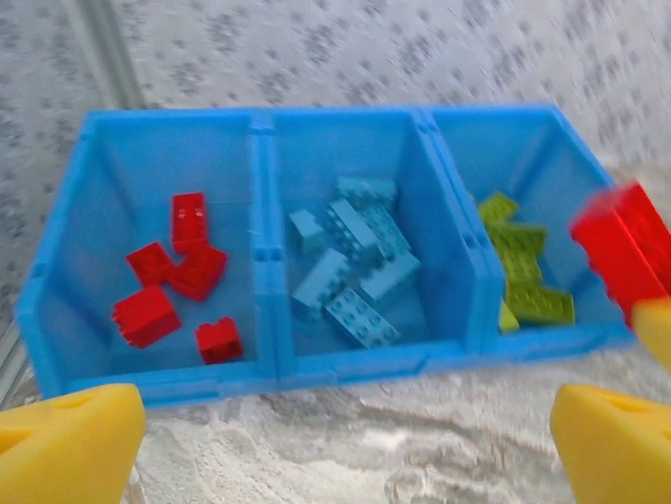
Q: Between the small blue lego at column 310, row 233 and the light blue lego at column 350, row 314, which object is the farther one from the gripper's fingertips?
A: the small blue lego
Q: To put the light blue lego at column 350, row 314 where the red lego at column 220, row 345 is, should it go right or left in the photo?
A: left
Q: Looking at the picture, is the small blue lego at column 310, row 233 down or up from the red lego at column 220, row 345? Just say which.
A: up
